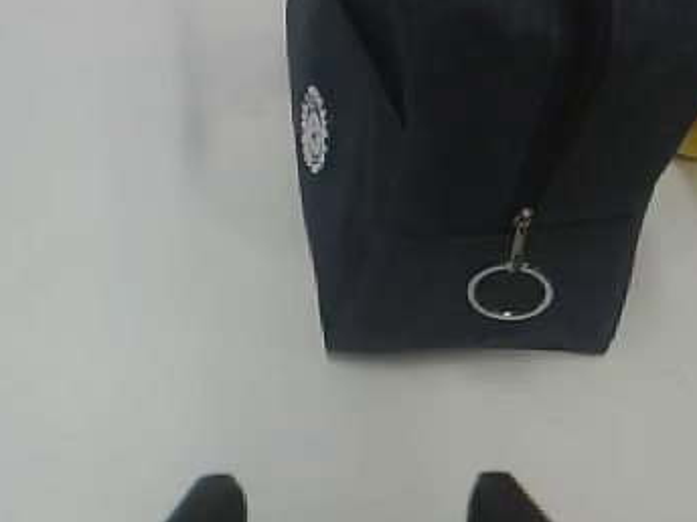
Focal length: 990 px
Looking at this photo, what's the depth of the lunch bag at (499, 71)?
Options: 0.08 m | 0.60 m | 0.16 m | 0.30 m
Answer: 0.30 m
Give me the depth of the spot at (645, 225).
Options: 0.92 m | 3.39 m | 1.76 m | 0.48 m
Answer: 0.48 m
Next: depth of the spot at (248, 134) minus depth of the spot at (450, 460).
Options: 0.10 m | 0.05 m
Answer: 0.10 m
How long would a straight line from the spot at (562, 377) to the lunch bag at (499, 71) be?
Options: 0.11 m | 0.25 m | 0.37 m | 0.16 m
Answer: 0.16 m
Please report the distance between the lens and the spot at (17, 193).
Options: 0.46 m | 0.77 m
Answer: 0.46 m
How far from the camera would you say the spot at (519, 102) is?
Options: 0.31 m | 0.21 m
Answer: 0.31 m
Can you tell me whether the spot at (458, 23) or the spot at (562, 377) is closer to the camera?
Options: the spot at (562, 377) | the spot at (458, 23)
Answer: the spot at (458, 23)
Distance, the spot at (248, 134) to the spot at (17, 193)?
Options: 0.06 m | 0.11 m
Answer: 0.11 m
